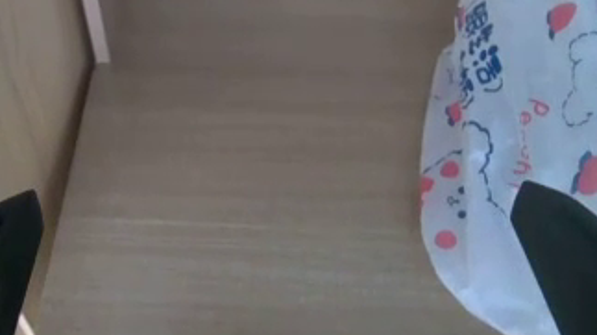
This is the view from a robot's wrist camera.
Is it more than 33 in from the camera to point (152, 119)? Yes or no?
no

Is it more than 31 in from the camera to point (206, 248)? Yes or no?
no

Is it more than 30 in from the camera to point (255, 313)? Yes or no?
no

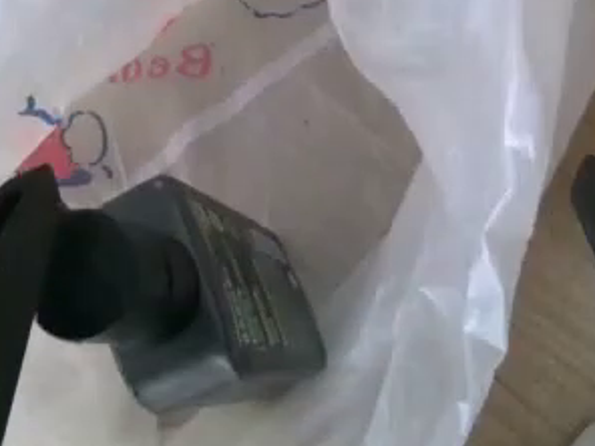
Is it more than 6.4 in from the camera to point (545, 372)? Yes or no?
yes

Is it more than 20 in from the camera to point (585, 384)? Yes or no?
no

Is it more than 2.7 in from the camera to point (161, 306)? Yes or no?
yes

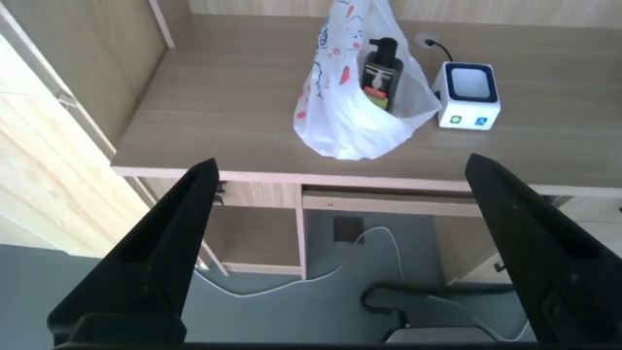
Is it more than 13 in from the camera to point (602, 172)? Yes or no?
yes

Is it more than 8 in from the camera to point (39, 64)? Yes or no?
yes

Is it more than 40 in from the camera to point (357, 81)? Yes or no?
no

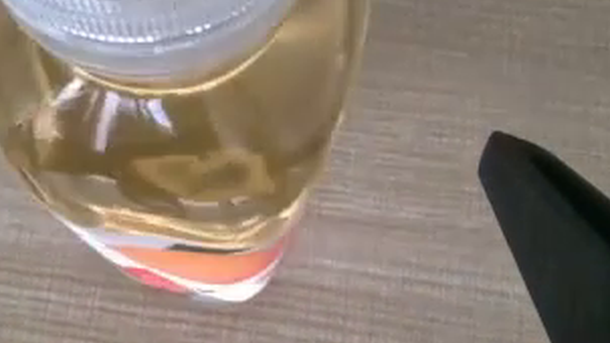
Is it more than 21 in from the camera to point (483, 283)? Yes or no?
no

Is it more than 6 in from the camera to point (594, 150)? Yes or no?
yes

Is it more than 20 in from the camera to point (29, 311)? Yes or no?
no

